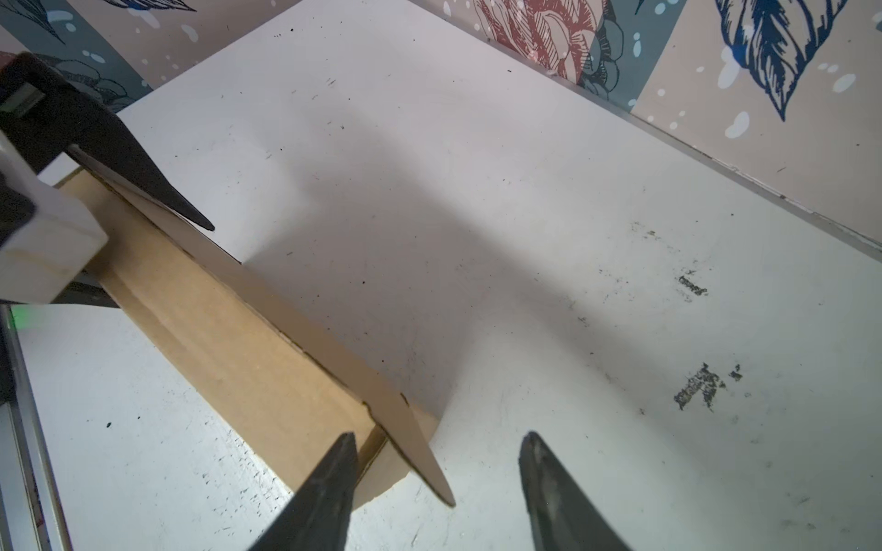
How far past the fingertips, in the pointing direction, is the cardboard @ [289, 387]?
3.7 cm
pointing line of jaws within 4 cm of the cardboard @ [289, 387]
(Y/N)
N
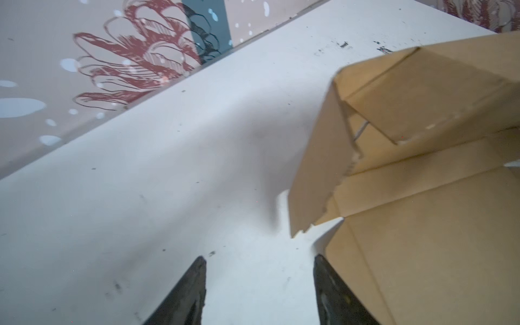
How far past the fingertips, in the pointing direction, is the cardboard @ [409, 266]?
6.7 cm
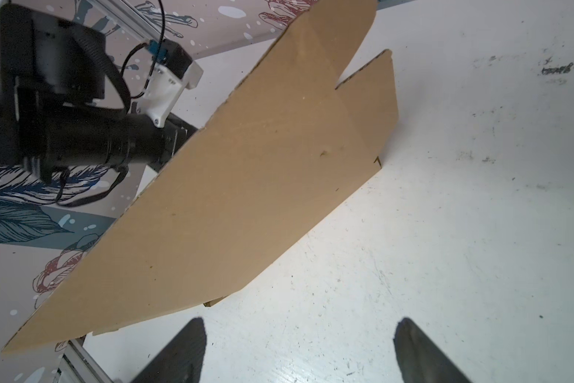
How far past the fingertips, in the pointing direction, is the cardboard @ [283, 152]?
13.1 cm
